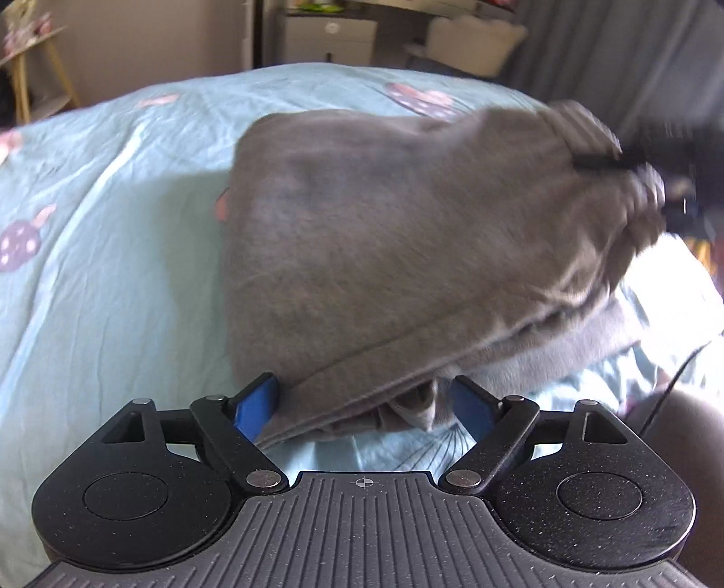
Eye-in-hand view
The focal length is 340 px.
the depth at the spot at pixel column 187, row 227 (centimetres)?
25.4 centimetres
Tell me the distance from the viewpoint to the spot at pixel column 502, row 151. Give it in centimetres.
21.9 centimetres
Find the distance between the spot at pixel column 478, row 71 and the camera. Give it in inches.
48.3 inches
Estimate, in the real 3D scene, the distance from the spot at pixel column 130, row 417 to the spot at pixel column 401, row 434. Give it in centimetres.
14.6 centimetres
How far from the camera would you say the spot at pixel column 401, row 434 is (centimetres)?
18.5 centimetres
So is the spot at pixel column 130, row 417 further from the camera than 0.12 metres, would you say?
no
